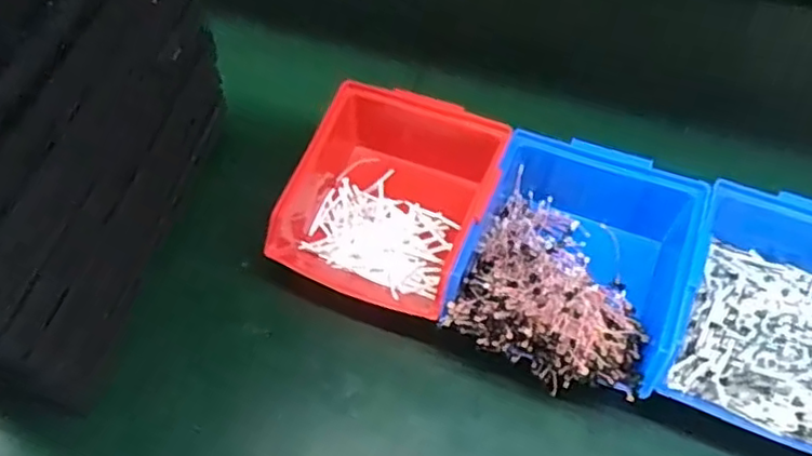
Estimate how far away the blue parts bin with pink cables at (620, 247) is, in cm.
41.7
